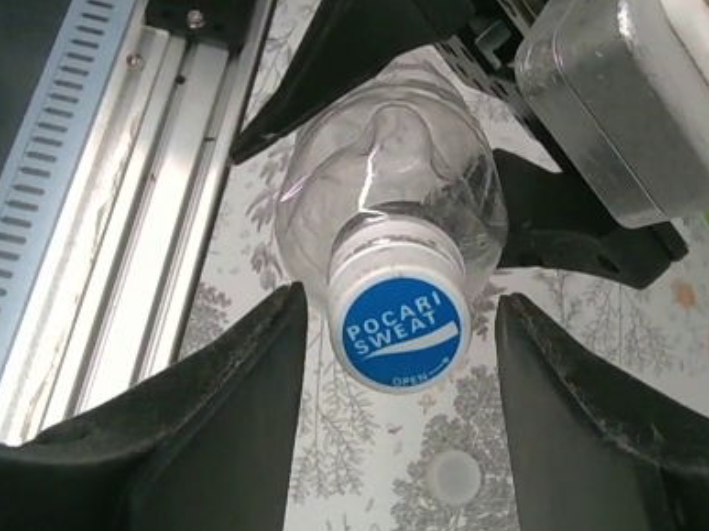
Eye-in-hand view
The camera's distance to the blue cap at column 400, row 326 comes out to 14.5 cm.
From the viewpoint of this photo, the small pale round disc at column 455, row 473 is 45.3 cm away.
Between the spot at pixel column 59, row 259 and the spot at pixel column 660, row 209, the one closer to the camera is the spot at pixel column 660, row 209.
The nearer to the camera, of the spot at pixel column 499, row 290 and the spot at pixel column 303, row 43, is the spot at pixel column 303, row 43.
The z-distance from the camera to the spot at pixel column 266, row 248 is 47.5 cm.
